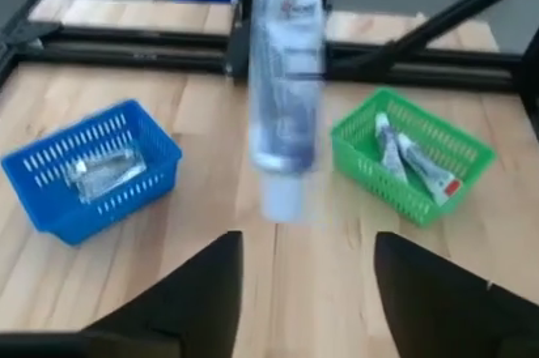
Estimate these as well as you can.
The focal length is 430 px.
Is the toothpaste tube at 442,183 within a radius of 20 in around the gripper fingertips?

yes

From the fingertips, how would one move along the gripper's axes to arrive at the white cap at 283,187? [inches] Leave out the unit. Count right and down and forward as positive.

-0.3, 0.0, 1.9

how much left or right till im lined up with the green basket at 454,149
[inches] Leave out the unit. Positive means right.

7.8

sideways offset the blue basket at 67,217 vs gripper
[inches] Leave out the unit. Use signs: + is right.

-8.0

How far ahead, along the approach direction, is the blue basket at 67,217 from the gripper fingers? [inches] Leave out the unit.

10.2

how far do I still have to push forward to be even with the green basket at 454,149
[inches] Leave out the unit.

14.7

